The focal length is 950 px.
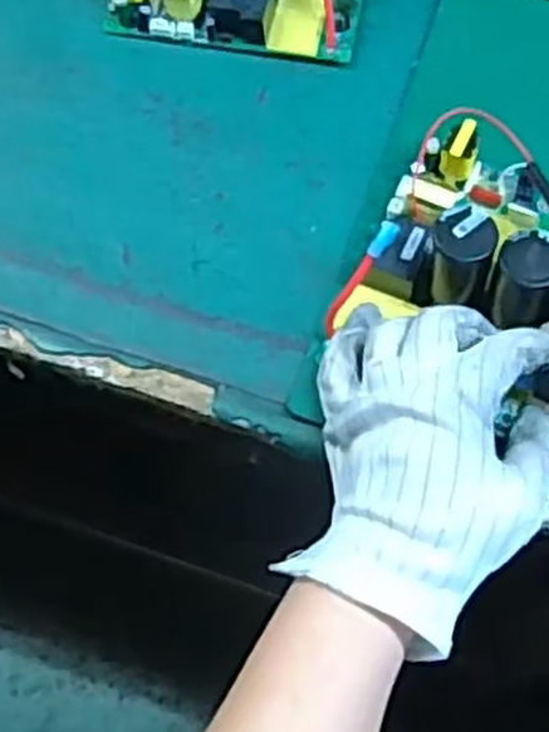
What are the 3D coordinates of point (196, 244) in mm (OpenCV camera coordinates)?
(-38, -62, 481)

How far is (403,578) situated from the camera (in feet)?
1.154

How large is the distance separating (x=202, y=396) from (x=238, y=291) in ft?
0.187

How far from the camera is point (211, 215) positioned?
0.488m

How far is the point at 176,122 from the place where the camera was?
510mm

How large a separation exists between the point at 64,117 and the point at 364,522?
28.2 centimetres

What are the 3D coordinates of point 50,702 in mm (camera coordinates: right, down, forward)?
(-241, 368, 1093)

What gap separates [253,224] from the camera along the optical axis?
0.484 m

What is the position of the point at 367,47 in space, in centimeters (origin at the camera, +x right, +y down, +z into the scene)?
(5.3, -17.9, 52.3)

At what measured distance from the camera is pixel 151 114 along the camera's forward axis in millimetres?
512

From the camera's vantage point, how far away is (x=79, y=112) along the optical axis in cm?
51.4

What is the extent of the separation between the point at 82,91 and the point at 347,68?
144 millimetres

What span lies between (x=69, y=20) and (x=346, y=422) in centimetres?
29.3

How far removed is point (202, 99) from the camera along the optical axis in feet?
1.692

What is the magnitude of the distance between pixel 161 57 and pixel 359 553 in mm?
306

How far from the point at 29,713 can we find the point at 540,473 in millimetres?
874

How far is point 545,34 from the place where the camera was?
545 mm

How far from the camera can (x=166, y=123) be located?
510 millimetres
